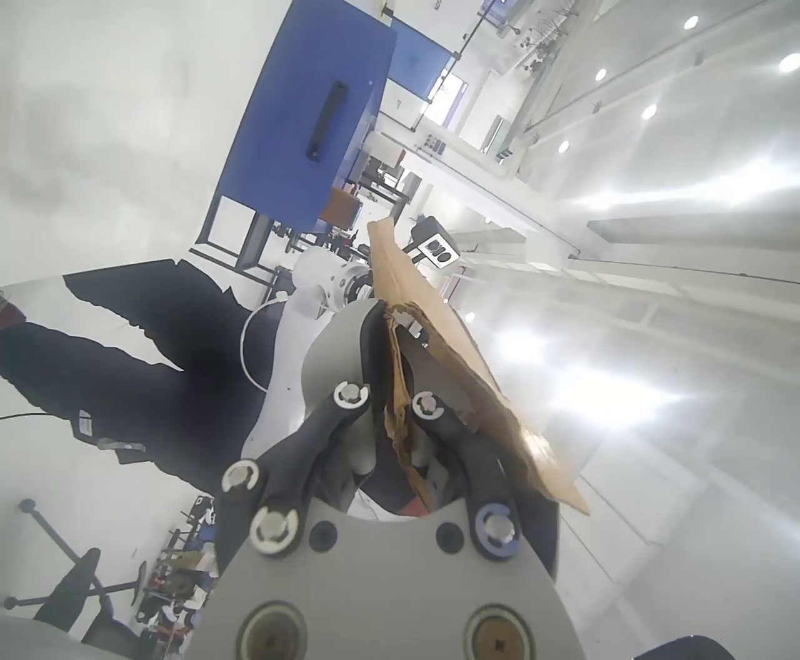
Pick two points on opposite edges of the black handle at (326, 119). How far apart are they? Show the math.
Real size ≈ 14.4 cm
Edges: (310, 159), (342, 82)
Size in pixels = √((342 − 310)² + (159 − 82)²) = 83 px
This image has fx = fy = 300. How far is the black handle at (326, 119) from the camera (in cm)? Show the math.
Depth = focal length × real size ÷ size in pixels = 300 × 14.4 ÷ 83 = 52.0 cm
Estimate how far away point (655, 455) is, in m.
3.56
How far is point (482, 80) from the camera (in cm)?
530.8
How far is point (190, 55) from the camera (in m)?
0.28
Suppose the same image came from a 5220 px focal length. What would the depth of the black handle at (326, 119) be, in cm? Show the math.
Depth = focal length × real size ÷ size in pixels = 5220 × 14.4 ÷ 83 = 905.6 cm
